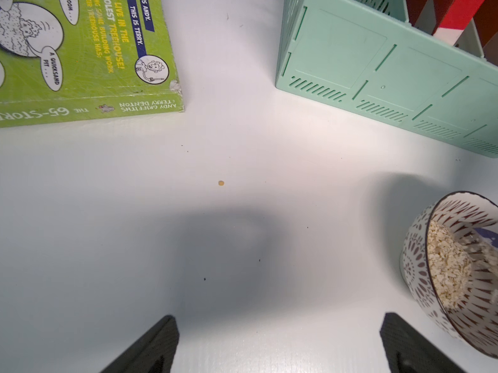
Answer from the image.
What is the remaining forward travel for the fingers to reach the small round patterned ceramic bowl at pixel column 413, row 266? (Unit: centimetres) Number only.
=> 6.3
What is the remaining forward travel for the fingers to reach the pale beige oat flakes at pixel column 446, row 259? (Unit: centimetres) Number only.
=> 9.0
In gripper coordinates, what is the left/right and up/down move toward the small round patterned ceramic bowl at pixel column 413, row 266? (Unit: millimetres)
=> right 105, down 33
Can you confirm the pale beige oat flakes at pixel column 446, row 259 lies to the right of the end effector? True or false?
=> true
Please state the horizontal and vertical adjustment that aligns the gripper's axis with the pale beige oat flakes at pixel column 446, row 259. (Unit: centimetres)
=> right 15.6, down 5.1
